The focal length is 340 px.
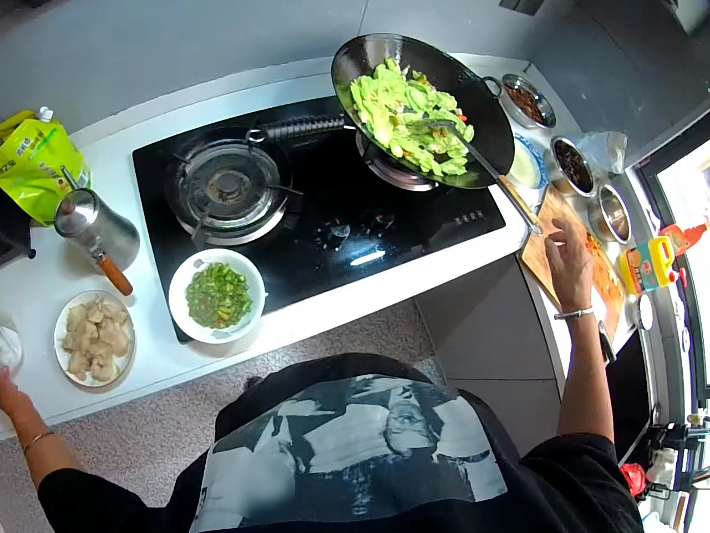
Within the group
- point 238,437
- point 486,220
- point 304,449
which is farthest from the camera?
point 486,220

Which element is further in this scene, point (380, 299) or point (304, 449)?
point (380, 299)

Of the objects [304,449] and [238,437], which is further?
[238,437]

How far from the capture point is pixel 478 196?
2.632 feet

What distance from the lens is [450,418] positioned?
0.812ft

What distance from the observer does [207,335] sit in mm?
485

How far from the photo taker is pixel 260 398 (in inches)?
15.59

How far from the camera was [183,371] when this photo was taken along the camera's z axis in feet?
1.677

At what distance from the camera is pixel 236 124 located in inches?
25.88

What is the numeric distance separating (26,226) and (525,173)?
3.975 ft

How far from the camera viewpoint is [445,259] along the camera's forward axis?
70.9 cm

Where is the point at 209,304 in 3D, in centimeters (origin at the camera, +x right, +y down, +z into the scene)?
(-23.3, 6.0, 51.2)

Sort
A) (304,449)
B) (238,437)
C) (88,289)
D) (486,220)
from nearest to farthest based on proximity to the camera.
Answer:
(304,449) → (238,437) → (88,289) → (486,220)

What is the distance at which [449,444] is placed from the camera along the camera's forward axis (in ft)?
0.731

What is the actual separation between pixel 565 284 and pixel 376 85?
20.13 inches

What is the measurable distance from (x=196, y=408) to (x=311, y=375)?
3.550 ft

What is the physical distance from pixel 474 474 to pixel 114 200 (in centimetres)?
75.4

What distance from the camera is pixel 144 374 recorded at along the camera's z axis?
0.481m

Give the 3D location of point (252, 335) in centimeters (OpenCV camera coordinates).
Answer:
(-17.4, 11.8, 55.4)

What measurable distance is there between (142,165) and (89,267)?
0.248m

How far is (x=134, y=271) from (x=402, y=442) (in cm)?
53.7

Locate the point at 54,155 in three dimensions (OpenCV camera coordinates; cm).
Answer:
(-51.6, -22.4, 40.9)
